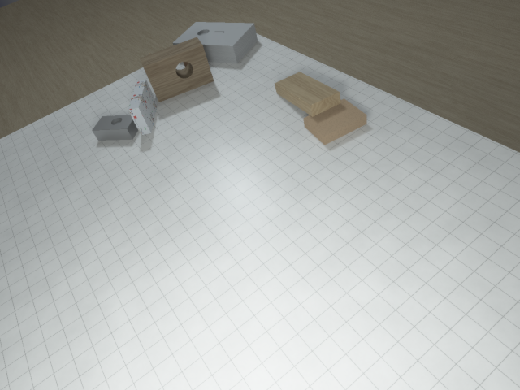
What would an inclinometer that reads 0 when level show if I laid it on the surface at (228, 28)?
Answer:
Roughly 0 degrees
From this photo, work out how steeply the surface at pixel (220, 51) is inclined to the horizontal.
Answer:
Roughly 90 degrees
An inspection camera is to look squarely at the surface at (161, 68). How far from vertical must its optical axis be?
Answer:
Roughly 90 degrees
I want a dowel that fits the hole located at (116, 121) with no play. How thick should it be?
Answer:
Roughly 24 millimetres
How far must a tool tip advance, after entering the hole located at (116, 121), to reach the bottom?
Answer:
Roughly 8 millimetres
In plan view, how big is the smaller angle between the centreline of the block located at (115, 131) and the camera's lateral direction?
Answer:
Roughly 11 degrees
